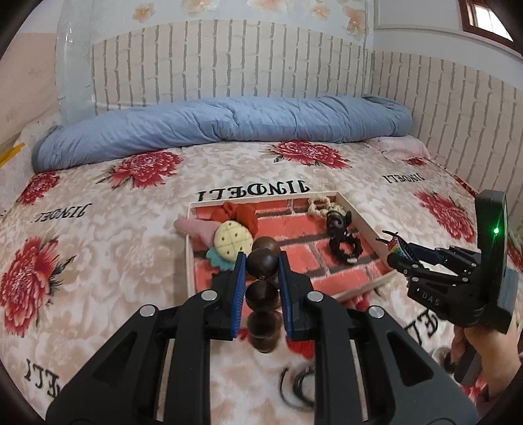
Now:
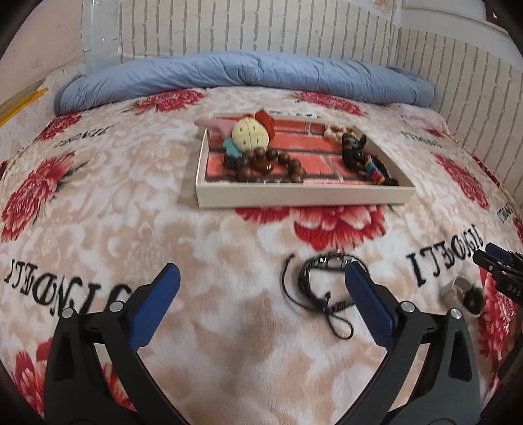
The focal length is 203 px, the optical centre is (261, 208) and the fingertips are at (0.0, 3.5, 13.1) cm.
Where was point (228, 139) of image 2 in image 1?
[211, 249]
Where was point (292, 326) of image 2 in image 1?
[292, 420]
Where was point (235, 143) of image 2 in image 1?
[218, 252]
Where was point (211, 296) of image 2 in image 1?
[226, 407]
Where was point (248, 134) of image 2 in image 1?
[230, 243]
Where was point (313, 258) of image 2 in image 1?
[305, 368]
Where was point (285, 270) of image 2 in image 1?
[281, 382]
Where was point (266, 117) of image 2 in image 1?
[247, 212]
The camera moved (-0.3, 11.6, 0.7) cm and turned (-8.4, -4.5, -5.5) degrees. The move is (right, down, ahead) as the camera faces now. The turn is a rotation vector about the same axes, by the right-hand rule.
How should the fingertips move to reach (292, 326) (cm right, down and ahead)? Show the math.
Match in image 1: (292, 420)
Lens distortion: too large to triangulate
Depth by eye ~ 14.7 cm
Right of the camera ~ 2.6 cm
Down from the camera ~ 9.9 cm
Offset = (right, down, depth) - fingertips = (2.6, 9.9, 14.7) - (0.0, 3.5, 13.1) = (2.6, 6.4, 1.6) cm
Between the fingers? no
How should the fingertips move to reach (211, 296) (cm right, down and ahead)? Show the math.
Match in image 1: (226, 407)
Lens distortion: too large to triangulate
Depth by eye ~ 16.2 cm
Right of the camera ~ -4.4 cm
Down from the camera ~ 7.8 cm
Offset = (right, down, depth) - fingertips = (-4.4, 7.8, 16.2) - (0.0, 3.5, 13.1) = (-4.4, 4.3, 3.1) cm
Between the fingers? no
